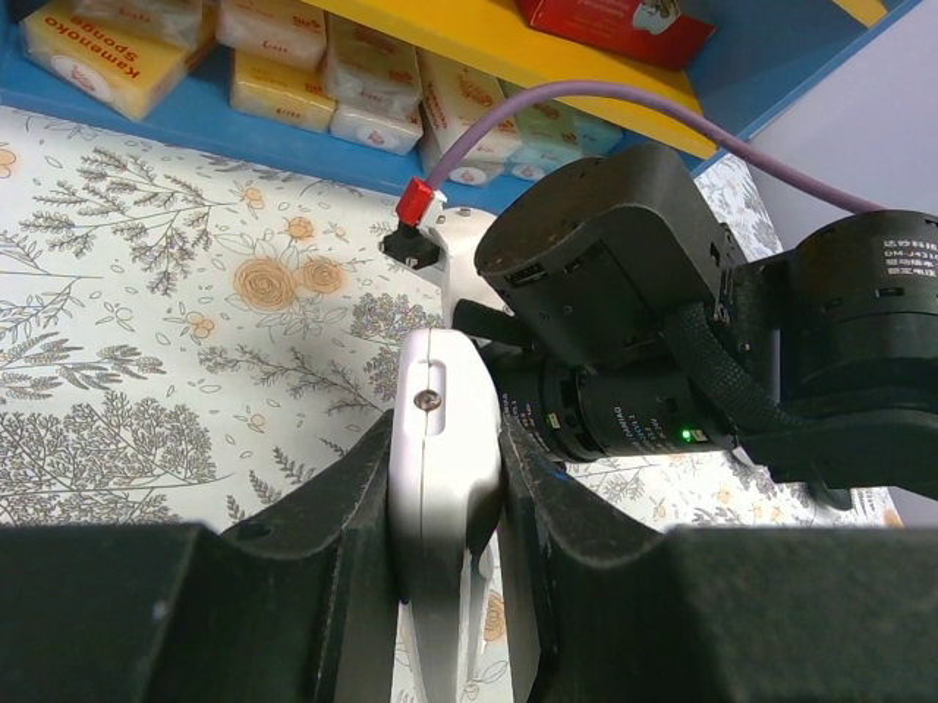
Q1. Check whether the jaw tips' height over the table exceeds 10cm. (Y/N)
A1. Y.

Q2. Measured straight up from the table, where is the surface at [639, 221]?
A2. Approx. 25cm.

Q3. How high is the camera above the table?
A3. Approx. 33cm.

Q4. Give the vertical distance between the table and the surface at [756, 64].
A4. Approx. 20cm.

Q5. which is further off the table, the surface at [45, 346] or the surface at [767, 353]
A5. The surface at [767, 353].

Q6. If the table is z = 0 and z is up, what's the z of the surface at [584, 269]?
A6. Approx. 22cm.

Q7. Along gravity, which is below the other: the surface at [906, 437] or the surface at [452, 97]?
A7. The surface at [452, 97].

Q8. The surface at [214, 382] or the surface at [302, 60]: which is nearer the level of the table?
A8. The surface at [214, 382].

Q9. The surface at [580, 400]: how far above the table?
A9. Approx. 17cm.

